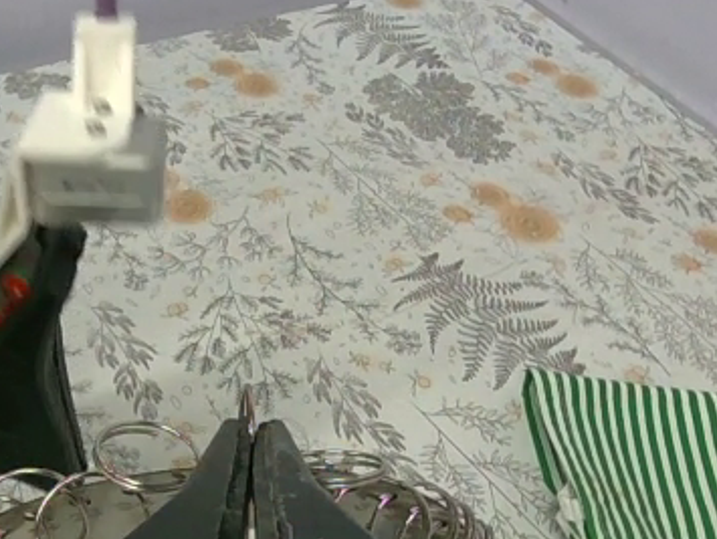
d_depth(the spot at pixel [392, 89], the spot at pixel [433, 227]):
13 cm.
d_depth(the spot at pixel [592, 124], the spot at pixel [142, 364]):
26 cm.
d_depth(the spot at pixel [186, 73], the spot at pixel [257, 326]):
21 cm.
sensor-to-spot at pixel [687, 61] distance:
80 cm.
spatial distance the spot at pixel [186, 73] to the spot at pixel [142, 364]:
35 cm.
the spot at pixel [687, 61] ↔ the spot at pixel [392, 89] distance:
28 cm.
